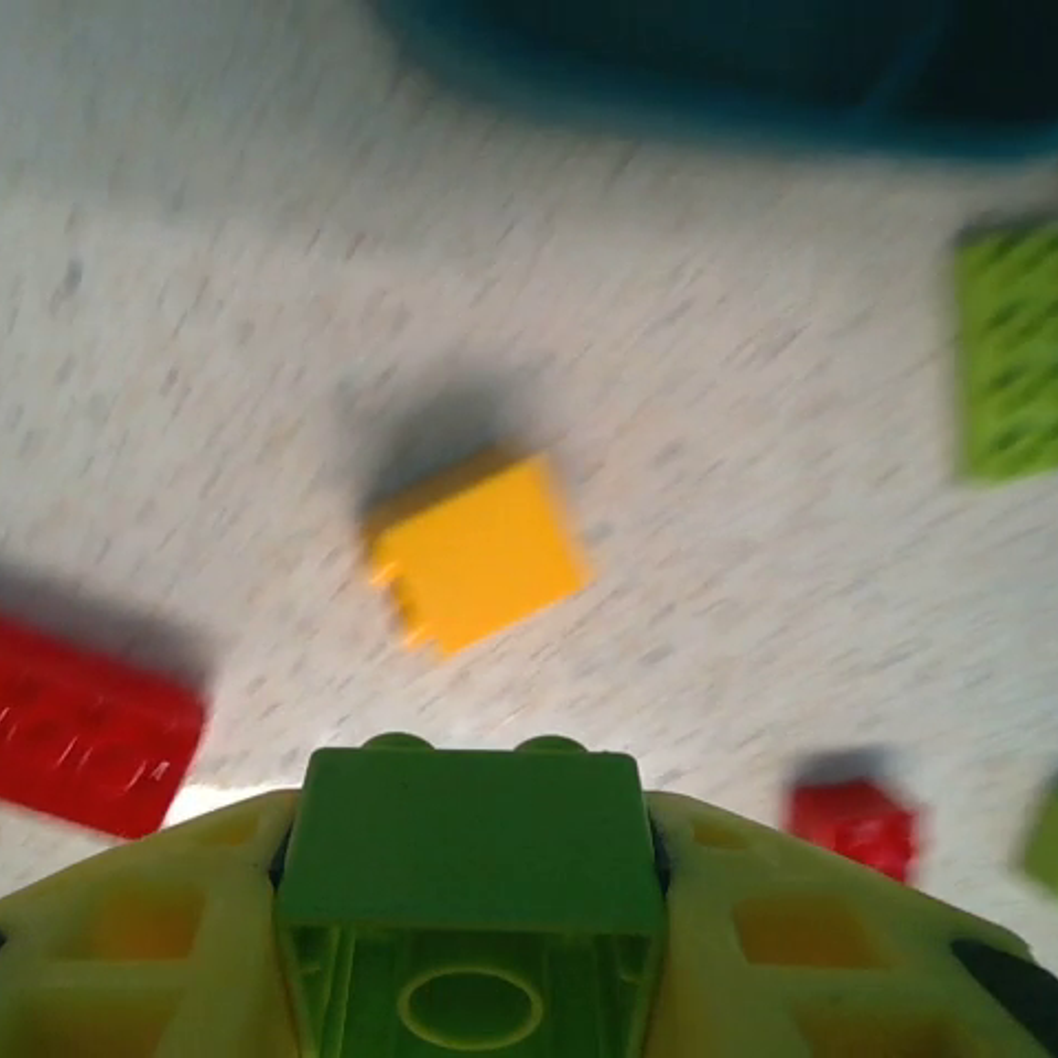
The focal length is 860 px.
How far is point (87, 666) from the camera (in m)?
0.19
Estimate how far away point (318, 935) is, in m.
0.06
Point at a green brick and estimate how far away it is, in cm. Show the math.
Position in the image: (468, 909)
Opposite edges: (278, 897), (662, 897)
Size in the image = 662 - 278 = 384 px
Physical size ≈ 3.0 cm
Depth = focal length * physical size / size in the image = 860 * 3.0 / 384 = 6.7 cm
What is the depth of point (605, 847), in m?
0.07
